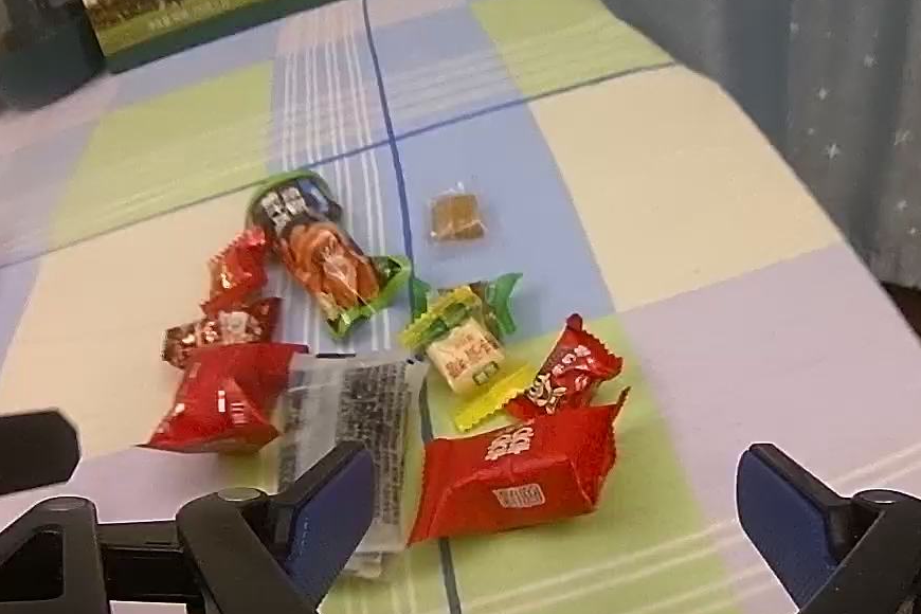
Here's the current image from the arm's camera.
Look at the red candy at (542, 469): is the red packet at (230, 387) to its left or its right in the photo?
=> Left.
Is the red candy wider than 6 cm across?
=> No.
